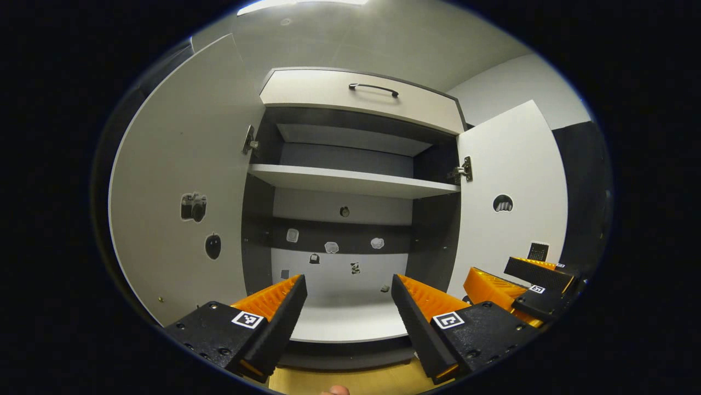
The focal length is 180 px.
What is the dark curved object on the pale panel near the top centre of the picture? A drawer handle
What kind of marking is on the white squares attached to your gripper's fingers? Black-and-white square marker patterns
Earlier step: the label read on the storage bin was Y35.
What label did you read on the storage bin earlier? Y35
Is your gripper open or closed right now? The gripper is open.
Find the depth of the spot at pixel (296, 104). Give it in millimetres. Roughly 288 mm
Give me the range from the camera to the dark handle at (373, 88). Give it in millimetres. Roughly 310 mm
